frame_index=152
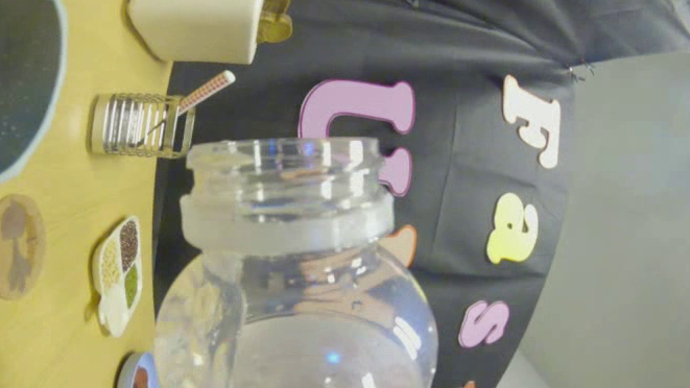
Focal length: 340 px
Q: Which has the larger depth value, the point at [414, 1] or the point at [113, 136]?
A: The point at [414, 1].
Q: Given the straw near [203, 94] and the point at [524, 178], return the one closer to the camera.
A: The straw near [203, 94].
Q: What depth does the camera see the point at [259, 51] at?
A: Approx. 721 mm.
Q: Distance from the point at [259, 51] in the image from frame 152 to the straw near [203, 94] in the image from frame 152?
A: Approx. 522 mm.
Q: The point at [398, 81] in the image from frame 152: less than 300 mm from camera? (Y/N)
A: N.
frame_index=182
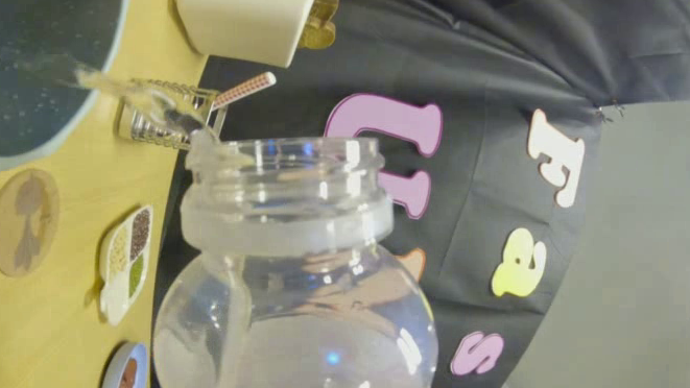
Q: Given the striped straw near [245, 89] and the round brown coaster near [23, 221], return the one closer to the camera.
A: The round brown coaster.
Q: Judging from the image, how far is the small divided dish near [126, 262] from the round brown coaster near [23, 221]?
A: Approx. 217 mm.
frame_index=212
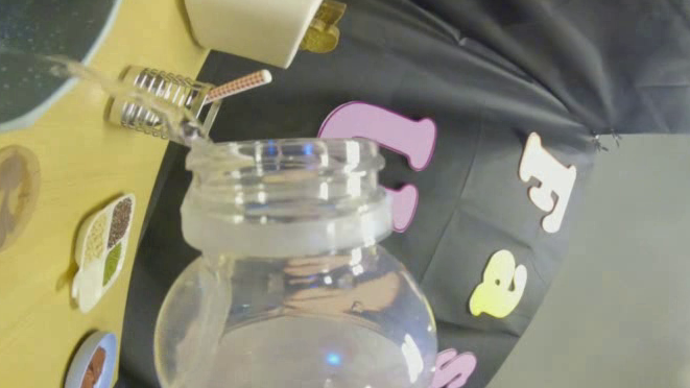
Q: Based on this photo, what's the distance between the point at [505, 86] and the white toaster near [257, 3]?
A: Approx. 893 mm.
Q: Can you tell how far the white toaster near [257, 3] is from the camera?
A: Approx. 306 mm.
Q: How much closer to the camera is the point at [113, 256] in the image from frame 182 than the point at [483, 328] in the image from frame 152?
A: 759 mm.
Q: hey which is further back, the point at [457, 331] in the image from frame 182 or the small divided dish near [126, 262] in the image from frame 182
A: The point at [457, 331] in the image from frame 182.
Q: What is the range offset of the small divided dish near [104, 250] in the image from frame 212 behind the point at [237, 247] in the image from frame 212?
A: Approx. 267 mm.
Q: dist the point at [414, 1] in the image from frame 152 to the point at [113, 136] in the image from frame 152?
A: Approx. 920 mm.
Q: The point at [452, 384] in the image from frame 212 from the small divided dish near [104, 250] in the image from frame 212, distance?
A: Approx. 1217 mm.
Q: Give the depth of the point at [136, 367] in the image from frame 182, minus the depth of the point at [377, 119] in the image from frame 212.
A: -423 mm.
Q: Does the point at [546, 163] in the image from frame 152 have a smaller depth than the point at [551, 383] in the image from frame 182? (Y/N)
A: Y.
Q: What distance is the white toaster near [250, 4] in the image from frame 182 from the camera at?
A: Approx. 304 mm.
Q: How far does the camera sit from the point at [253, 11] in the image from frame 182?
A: Approx. 314 mm.
